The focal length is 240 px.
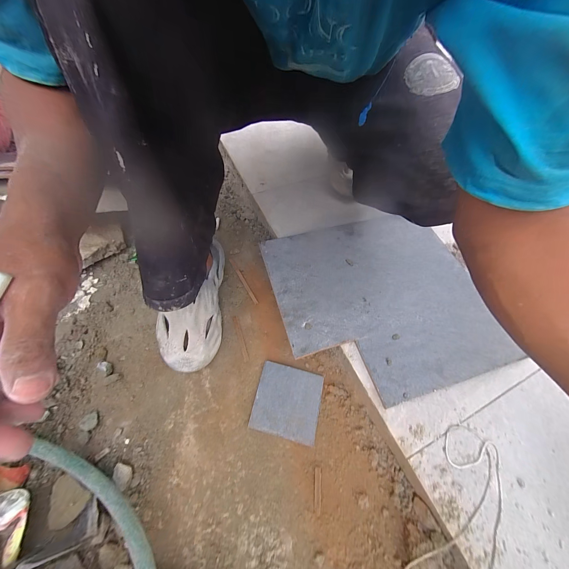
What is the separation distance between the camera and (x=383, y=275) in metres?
0.48

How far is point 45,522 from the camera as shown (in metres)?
0.31

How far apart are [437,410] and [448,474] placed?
0.08 metres

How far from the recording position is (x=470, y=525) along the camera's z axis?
0.31 m

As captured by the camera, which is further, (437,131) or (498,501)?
(498,501)

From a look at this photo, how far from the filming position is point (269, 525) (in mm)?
340

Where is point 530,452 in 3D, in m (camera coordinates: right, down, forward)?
(0.359, 0.245, 0.348)

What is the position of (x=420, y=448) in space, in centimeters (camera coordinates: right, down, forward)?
(19.7, 23.6, 34.5)

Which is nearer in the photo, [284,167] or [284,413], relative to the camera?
[284,413]

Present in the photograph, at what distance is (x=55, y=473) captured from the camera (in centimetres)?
34.4

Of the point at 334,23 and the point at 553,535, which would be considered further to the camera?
the point at 553,535

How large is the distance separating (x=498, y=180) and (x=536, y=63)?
6.6 cm

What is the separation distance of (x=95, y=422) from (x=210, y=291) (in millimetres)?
271

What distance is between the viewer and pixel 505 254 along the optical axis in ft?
0.66

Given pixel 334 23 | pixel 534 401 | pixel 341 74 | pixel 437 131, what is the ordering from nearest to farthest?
pixel 334 23 → pixel 341 74 → pixel 437 131 → pixel 534 401

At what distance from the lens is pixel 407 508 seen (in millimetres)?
344

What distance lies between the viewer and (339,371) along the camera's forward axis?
17.25 inches

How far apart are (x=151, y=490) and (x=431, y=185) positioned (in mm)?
570

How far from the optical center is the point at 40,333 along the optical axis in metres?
0.14

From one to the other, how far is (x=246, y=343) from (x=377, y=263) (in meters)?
0.31

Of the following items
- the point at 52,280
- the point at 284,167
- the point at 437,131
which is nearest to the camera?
the point at 52,280

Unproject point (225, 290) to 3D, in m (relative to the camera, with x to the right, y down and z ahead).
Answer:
(-0.129, 0.014, 0.527)

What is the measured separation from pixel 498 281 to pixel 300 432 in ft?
1.12
